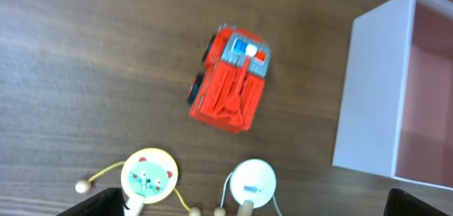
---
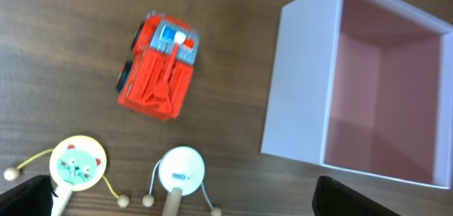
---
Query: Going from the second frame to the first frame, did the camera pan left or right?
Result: left
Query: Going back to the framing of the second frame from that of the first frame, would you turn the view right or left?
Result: right
